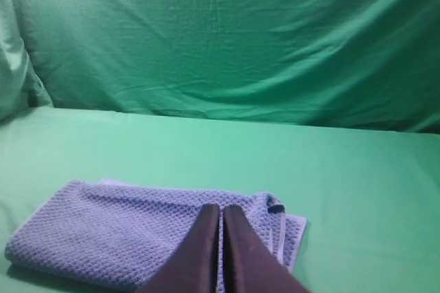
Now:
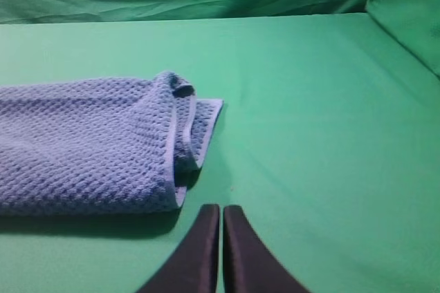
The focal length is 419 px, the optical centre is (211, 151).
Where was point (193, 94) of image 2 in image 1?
[283, 211]
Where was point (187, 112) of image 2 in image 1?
[279, 229]
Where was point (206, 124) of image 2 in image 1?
[293, 243]
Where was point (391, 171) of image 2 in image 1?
out of view
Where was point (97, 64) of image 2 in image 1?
[207, 167]
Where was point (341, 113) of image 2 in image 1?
[402, 243]
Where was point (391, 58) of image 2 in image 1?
out of view
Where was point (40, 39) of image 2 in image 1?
[162, 135]
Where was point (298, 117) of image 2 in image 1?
[366, 241]
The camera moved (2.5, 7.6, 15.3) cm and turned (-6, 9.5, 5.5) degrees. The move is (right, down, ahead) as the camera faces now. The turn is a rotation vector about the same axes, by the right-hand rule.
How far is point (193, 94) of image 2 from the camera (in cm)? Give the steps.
Match in image 1: (283, 211)
Lens distortion: small
Corrected for the turn = (283, 211) rotated by (6, -9.5, -5.5) degrees = (216, 162)
Parallax in y = 162 - 94 = 68 px
Pixels from centre = 162 - 151 = 11 px
Depth = (focal length * move down - pixels from centre * move ahead) / parallax = (419 * 7.6 - 11 * 15.3) / 68 = (3184.4 - 168.3) / 68 = 3016.1 / 68 = 44.4 cm
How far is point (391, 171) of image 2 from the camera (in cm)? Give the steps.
Match in image 1: out of view, so can't triangulate
Depth by eye ~ 34.7 cm
